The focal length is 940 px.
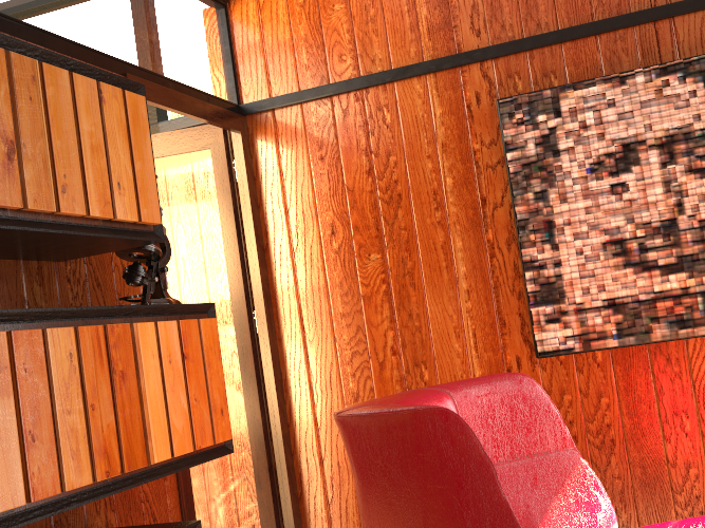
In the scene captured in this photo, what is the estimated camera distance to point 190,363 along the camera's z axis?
2.27 m

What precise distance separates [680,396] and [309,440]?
130cm

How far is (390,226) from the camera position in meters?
3.28

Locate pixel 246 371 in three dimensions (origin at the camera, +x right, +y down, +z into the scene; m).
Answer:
(-0.38, 0.39, 3.39)

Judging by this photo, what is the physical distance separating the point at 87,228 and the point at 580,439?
5.80 ft

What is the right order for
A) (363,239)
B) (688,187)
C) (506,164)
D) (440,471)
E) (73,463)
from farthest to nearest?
(363,239), (506,164), (688,187), (73,463), (440,471)

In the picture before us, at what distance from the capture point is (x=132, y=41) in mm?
2912

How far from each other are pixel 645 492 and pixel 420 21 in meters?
1.75

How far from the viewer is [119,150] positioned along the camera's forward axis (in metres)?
2.14

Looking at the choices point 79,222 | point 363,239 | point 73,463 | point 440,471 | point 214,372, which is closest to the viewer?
point 440,471

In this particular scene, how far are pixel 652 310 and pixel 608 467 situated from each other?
0.53 meters

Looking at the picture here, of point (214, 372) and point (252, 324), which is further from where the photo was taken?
point (252, 324)

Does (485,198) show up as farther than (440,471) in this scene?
Yes

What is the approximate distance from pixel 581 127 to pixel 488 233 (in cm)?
47

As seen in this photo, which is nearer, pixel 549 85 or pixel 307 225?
pixel 549 85

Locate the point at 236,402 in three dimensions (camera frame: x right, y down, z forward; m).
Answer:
(-0.42, 0.50, 3.41)

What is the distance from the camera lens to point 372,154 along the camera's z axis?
331 centimetres

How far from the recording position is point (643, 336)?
2.90 meters

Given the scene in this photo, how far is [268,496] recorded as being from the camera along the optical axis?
11.0ft

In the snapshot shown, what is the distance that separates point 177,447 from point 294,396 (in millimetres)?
1254

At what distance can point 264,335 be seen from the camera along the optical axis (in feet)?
11.1

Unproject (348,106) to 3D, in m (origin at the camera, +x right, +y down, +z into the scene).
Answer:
(-0.01, -0.56, 3.35)

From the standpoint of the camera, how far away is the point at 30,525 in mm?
2146
